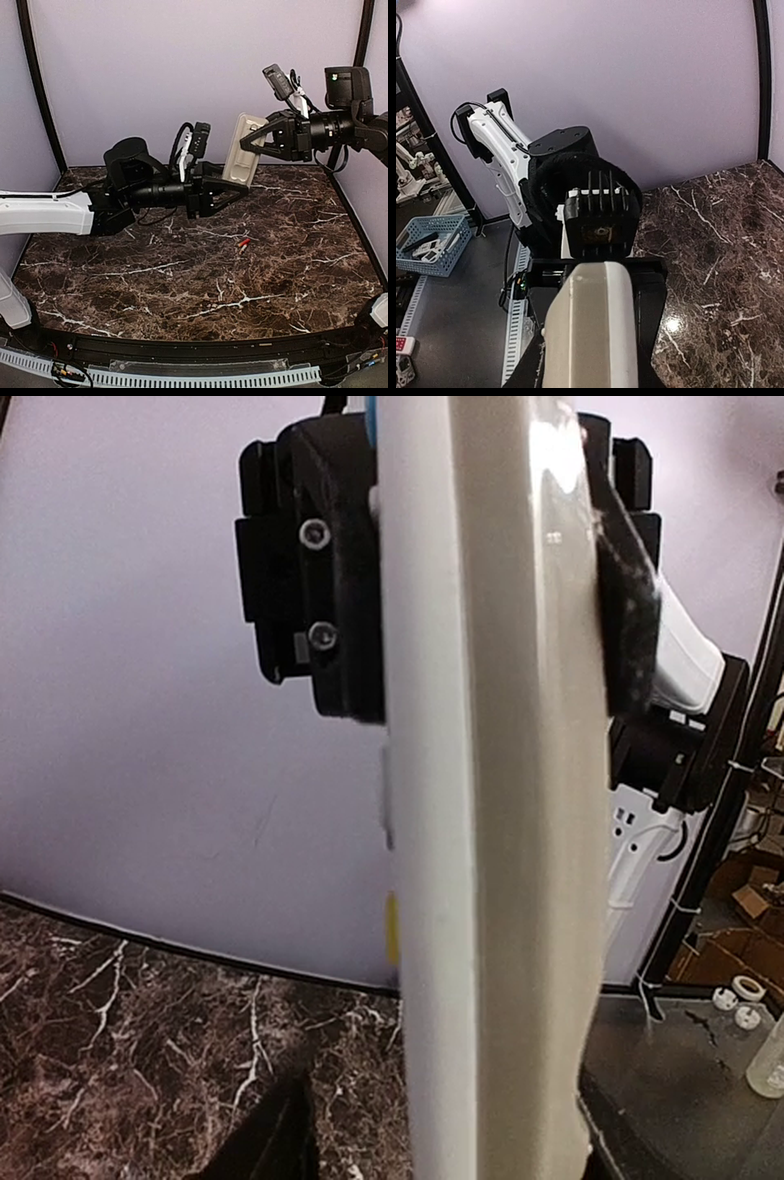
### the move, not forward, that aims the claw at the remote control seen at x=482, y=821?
Right 0.3 cm; up 6.3 cm.

